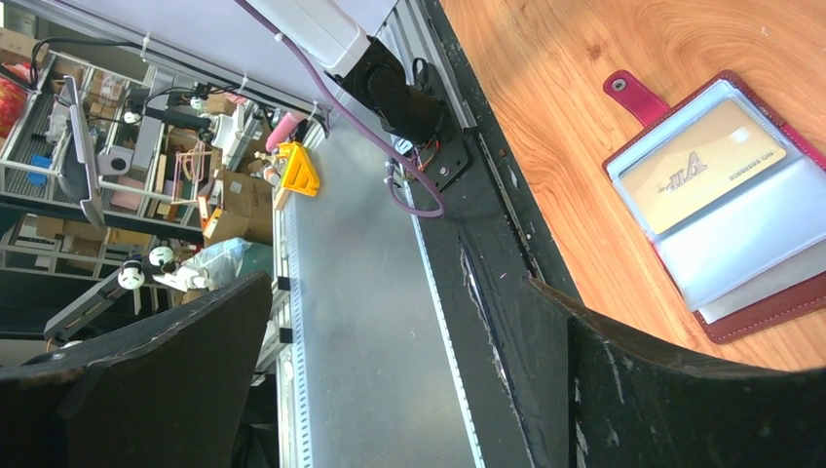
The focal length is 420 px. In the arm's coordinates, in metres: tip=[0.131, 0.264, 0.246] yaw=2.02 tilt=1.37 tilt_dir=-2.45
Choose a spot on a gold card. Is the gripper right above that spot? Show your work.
Gold card: at (724, 150)
Spot straight below the gripper: (664, 336)
Error right in the image ~ 0.065 m
Error up in the image ~ 0.111 m
Image right, in the arm's axes = (cos(yaw), sin(yaw)) = (cos(2.02), sin(2.02)) = (-0.434, 0.901)
Image up, in the arm's axes = (-sin(yaw), cos(yaw)) = (-0.901, -0.434)
Move = error right * image right + error up * image up = 0.065 * (-0.434, 0.901) + 0.111 * (-0.901, -0.434) = (-0.128, 0.010) m
New position = tip + move = (0.131, 0.264) + (-0.128, 0.010) = (0.003, 0.274) m
Length of the move = sqrt((-0.128)**2 + 0.010**2) = 0.128 m
Lined up (within 0.02 m)? 0.128 >= 0.02, so no
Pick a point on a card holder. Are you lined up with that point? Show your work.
Card holder: at (718, 212)
Spot straight below the gripper: (664, 336)
Error right in the image ~ 0.053 m
Error up in the image ~ 0.071 m
Image right, in the arm's axes = (cos(yaw), sin(yaw)) = (cos(2.02), sin(2.02)) = (-0.434, 0.901)
Image up, in the arm's axes = (-sin(yaw), cos(yaw)) = (-0.901, -0.434)
Move = error right * image right + error up * image up = 0.053 * (-0.434, 0.901) + 0.071 * (-0.901, -0.434) = (-0.087, 0.017) m
New position = tip + move = (0.131, 0.264) + (-0.087, 0.017) = (0.044, 0.281) m
Length of the move = sqrt((-0.087)**2 + 0.017**2) = 0.089 m
Lined up (within 0.02 m)? 0.089 >= 0.02, so no
